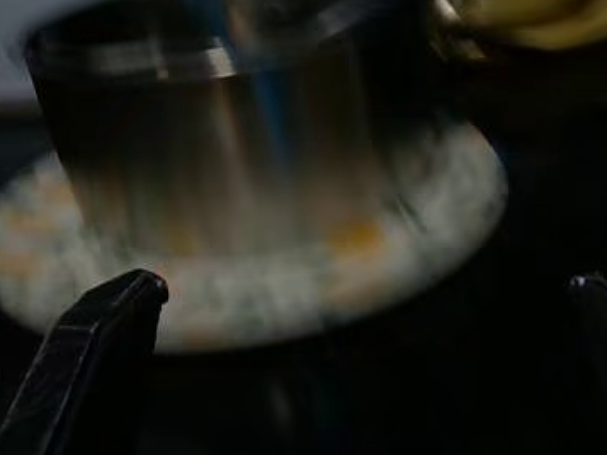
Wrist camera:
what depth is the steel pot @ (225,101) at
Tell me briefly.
Estimated at 206 millimetres.

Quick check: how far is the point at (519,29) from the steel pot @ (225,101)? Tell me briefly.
Looks like 272 millimetres.

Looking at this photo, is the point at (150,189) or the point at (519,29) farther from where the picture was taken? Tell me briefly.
I think the point at (519,29).

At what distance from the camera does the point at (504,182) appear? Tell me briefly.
272 millimetres.

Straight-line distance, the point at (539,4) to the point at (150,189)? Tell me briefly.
I'd say 302 millimetres.

